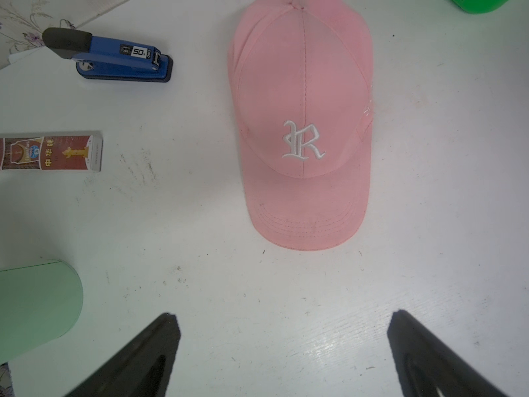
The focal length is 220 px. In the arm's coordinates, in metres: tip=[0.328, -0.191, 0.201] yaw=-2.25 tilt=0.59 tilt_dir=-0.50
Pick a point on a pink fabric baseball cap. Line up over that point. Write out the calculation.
Pink fabric baseball cap: pixel (302, 103)
Where the gripper would land: (302, 256)
Offset right in the picture ≈ 0.005 m
Offset up in the picture ≈ 0.138 m
Picture right, in the arm's axes = (cos(yaw), sin(yaw)) = (cos(-2.25), sin(-2.25)) = (-0.628, -0.778)
Picture up, in the arm's axes = (-sin(yaw), cos(yaw)) = (0.778, -0.628)
Move = offset right × picture right + offset up × picture up = 0.005 × (-0.628, -0.778) + 0.138 × (0.778, -0.628) = (0.104, -0.091) m
New position = tip + move = (0.328, -0.191) + (0.104, -0.091) = (0.432, -0.282) m
Distance to move = √(0.104² + (-0.091)²) = 0.138 m
Already lined up (within 0.02 m)? 0.138 ≥ 0.02, so no
